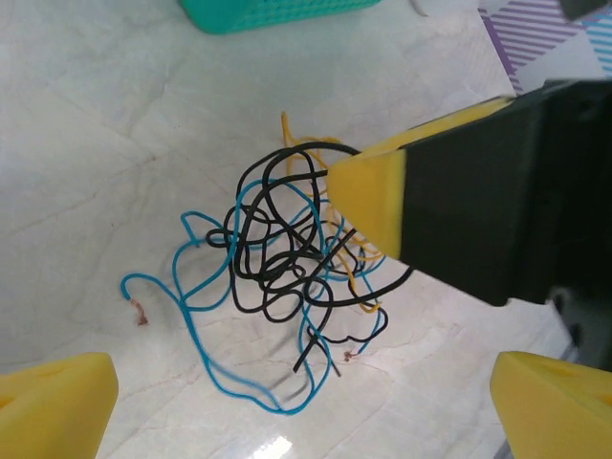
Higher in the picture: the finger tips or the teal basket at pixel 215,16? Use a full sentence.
The teal basket at pixel 215,16 is higher in the picture.
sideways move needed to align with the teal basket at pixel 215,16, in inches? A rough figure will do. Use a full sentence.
To line the gripper up with the teal basket at pixel 215,16, it needs to move 2 inches to the left.
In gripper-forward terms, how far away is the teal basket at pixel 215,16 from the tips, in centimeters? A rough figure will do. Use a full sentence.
The fingertips would draw even with the teal basket at pixel 215,16 after a forward move of 18 centimeters.
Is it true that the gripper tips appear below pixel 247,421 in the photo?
No.
